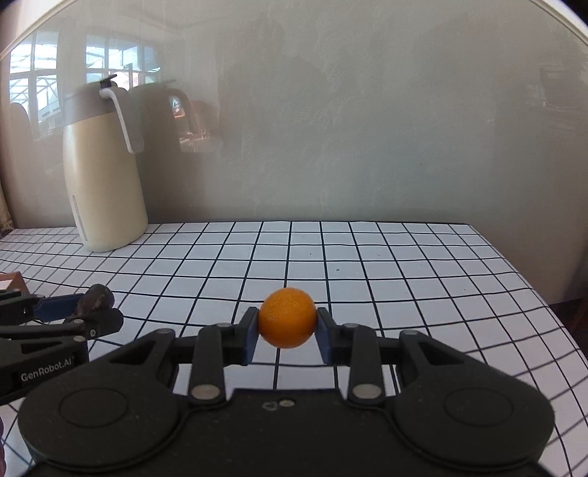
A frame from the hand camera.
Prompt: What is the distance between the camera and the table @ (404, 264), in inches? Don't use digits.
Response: thirteen inches

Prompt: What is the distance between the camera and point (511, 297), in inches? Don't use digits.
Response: ten inches

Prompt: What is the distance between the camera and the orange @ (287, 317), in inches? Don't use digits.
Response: five inches

